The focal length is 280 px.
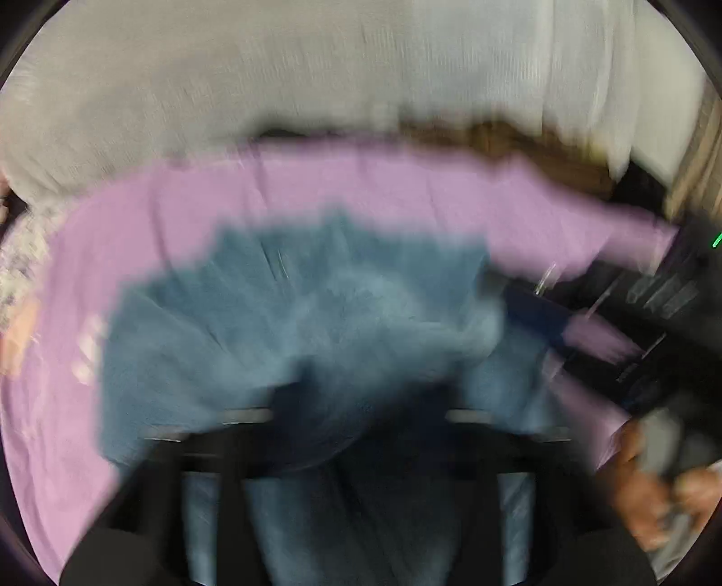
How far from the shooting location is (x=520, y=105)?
373 mm

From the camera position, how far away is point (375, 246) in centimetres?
26.3

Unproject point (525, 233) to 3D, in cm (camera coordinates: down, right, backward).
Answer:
(-7.7, 20.3, -28.7)

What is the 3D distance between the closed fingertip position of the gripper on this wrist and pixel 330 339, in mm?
67

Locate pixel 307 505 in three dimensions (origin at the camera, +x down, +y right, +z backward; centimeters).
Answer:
(8.2, -2.0, -8.5)

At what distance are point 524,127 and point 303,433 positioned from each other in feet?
2.125

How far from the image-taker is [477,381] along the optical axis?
0.125 m

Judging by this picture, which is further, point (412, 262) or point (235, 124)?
point (235, 124)

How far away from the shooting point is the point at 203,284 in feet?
0.696

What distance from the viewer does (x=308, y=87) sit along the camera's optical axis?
0.389 meters

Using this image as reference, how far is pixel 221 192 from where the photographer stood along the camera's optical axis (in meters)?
0.310

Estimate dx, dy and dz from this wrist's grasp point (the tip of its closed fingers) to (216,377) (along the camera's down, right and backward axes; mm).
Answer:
(20, -96, -35)

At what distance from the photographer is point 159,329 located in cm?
18.0

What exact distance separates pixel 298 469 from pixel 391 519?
43 mm

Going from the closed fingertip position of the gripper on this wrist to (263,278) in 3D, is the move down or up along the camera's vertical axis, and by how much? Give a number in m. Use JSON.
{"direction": "up", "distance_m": 0.050}

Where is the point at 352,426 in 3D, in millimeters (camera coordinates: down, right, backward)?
(55, -2, -108)

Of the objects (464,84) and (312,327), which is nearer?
(312,327)

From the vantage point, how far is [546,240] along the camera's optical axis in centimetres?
28.2

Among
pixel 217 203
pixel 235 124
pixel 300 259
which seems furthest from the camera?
pixel 235 124

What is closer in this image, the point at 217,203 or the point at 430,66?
the point at 217,203

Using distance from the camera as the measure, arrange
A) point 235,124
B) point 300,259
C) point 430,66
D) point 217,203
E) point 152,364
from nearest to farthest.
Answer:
point 152,364 < point 300,259 < point 217,203 < point 430,66 < point 235,124

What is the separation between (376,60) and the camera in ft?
1.150

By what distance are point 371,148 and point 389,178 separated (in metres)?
0.081

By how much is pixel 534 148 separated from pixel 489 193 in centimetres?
33.1

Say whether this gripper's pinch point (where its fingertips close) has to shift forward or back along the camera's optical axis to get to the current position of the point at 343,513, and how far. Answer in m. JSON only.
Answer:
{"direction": "back", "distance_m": 0.048}

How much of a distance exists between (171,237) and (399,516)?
32.8 cm

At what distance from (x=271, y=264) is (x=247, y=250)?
2.5 centimetres
